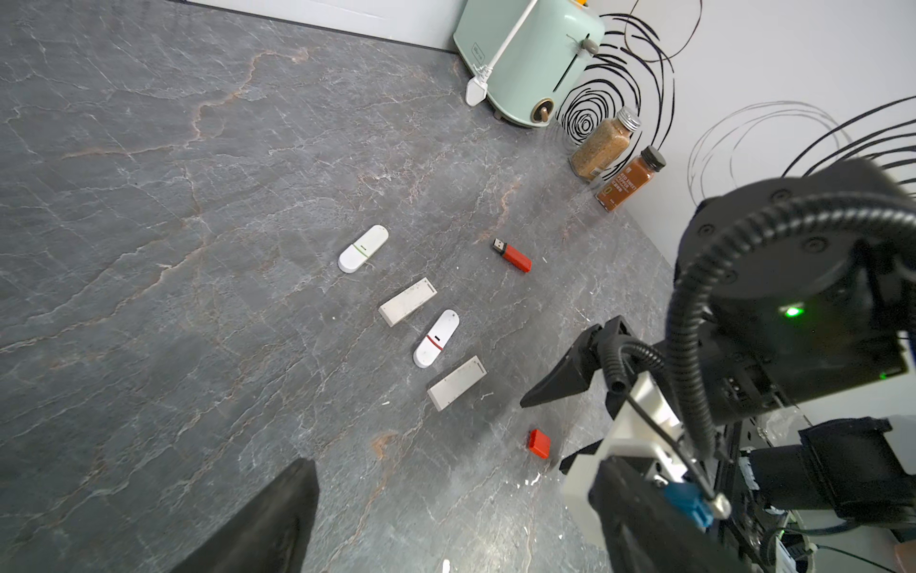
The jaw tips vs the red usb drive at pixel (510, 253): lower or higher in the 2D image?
Lower

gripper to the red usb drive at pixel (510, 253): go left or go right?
Right

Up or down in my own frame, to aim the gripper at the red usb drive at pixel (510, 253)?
Down

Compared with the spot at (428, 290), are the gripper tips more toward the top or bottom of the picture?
Bottom

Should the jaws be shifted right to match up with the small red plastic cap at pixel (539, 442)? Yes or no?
Yes

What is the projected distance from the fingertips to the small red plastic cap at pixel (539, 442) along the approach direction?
About 13 cm

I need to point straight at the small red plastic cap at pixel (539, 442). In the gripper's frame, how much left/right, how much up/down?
7 cm right and 15 cm down

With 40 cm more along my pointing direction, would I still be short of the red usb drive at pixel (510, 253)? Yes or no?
No

